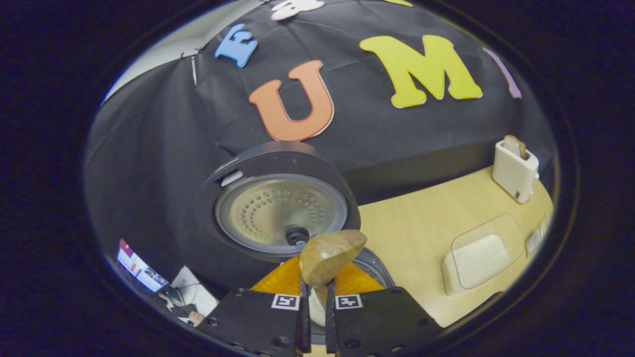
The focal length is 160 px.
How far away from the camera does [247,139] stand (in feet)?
2.083

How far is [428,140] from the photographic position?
1.364ft

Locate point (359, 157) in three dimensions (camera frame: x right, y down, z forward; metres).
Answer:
(0.160, -0.144, 0.550)

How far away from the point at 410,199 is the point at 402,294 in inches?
22.30

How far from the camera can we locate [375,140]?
0.491 metres

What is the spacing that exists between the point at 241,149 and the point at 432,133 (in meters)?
0.773

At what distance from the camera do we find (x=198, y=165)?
0.623 metres

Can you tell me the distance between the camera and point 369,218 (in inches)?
21.75

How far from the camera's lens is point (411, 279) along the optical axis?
29.1 cm

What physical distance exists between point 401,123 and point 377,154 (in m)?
0.150

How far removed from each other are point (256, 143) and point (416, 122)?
619 millimetres

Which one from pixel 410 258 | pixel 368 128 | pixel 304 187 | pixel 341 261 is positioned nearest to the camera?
pixel 341 261

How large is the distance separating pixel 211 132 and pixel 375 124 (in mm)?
742

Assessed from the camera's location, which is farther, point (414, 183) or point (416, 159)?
point (414, 183)

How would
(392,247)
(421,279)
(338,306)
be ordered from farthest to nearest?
(392,247)
(421,279)
(338,306)

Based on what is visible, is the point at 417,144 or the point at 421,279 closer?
the point at 421,279

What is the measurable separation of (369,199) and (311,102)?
0.488 metres

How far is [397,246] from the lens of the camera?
40.2 centimetres

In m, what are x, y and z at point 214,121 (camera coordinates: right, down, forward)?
(-0.492, -0.401, 0.626)

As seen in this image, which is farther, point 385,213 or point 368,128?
point 385,213

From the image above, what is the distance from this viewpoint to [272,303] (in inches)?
2.42

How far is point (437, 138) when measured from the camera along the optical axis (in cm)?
39.9

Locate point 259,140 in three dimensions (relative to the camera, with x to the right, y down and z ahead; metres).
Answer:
(-0.226, -0.250, 0.625)
